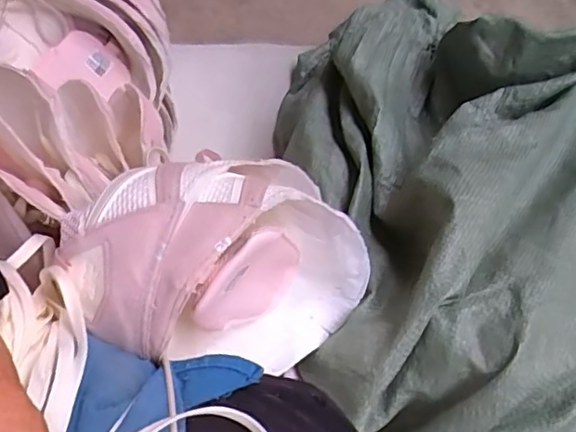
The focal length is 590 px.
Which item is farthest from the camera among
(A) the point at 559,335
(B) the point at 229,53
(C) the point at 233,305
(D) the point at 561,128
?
(B) the point at 229,53

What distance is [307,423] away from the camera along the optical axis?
34.5cm

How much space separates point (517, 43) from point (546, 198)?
0.195m

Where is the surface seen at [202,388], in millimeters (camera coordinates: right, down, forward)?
(-48, 98, 335)

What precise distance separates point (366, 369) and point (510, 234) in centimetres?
18.6

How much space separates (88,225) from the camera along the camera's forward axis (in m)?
0.351

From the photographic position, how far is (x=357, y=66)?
0.700 m

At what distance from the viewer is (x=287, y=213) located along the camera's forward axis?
0.431 metres

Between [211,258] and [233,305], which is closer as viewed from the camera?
[211,258]

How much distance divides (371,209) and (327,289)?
153 mm

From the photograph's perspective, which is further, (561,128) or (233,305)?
(561,128)

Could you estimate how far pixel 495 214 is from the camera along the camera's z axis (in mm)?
531

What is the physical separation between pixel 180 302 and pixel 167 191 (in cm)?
6.7

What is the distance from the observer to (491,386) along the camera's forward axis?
0.452m

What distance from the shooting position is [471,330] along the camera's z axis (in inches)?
18.74

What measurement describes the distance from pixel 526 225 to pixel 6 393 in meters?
0.464

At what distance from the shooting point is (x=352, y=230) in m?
0.448

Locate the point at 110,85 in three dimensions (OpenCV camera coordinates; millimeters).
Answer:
(-197, -145, 652)

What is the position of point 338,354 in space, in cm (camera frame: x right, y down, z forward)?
(4.3, 11.8, 50.2)

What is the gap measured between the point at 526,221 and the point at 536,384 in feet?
0.540

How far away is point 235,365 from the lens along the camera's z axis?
13.58 inches

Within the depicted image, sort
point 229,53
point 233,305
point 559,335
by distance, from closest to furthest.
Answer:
point 233,305 < point 559,335 < point 229,53

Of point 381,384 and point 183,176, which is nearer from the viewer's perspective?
point 183,176
